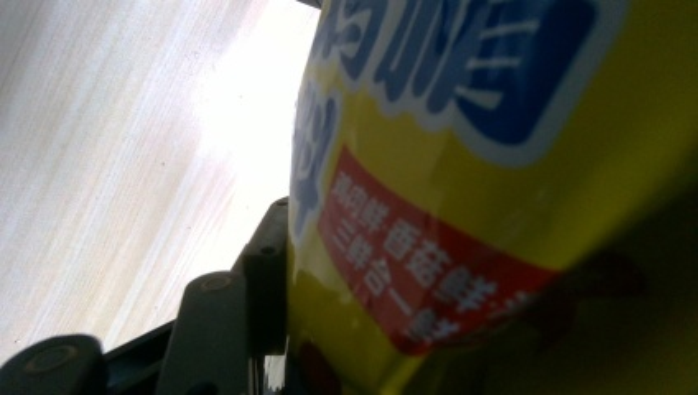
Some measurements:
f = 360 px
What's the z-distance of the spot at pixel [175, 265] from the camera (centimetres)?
20.4 centimetres
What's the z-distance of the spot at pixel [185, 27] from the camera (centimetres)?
17.4 centimetres
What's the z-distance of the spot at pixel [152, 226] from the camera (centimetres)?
19.5 centimetres
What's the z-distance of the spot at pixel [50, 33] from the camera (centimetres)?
13.5 centimetres
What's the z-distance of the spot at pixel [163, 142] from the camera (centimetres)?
18.9 centimetres
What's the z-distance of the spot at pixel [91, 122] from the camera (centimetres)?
16.6 centimetres
